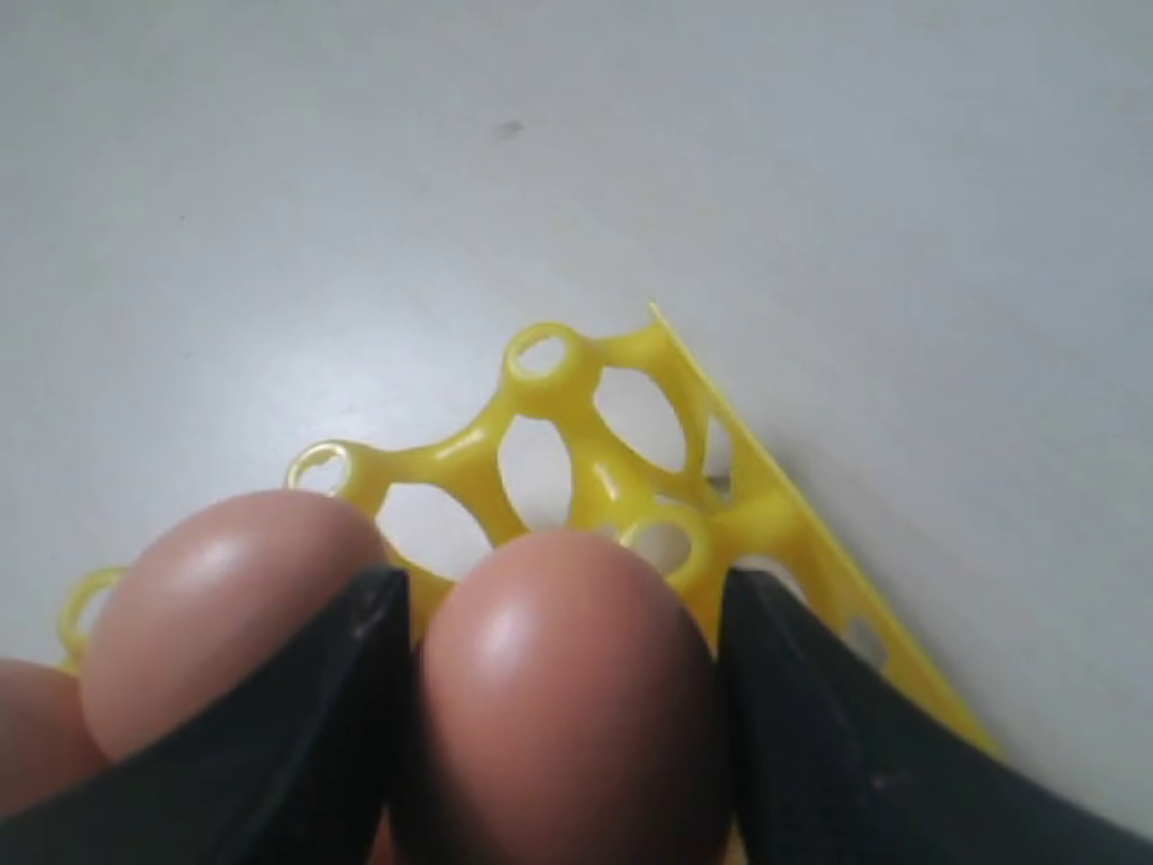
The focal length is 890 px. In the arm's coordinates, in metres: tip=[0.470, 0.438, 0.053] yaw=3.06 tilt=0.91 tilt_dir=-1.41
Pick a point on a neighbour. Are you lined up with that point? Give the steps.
Neighbour: pixel (224, 615)
Spot straight below the gripper: (569, 631)
Error right in the picture ≈ -0.052 m
Error up in the picture ≈ 0.005 m
Picture right, in the arm's axes = (cos(yaw), sin(yaw)) = (cos(3.06), sin(3.06)) = (-0.997, 0.082)
Picture up, in the arm's axes = (-sin(yaw), cos(yaw)) = (-0.082, -0.997)
Move = error right × picture right + error up × picture up = -0.052 × (-0.997, 0.082) + 0.005 × (-0.082, -0.997) = (0.051, -0.009) m
Goal = tip + move = (0.470, 0.438) + (0.051, -0.009) = (0.521, 0.429) m
Distance to move = √(0.051² + (-0.009)²) = 0.052 m
Lined up (within 0.02 m)? 0.052 ≥ 0.02, so no
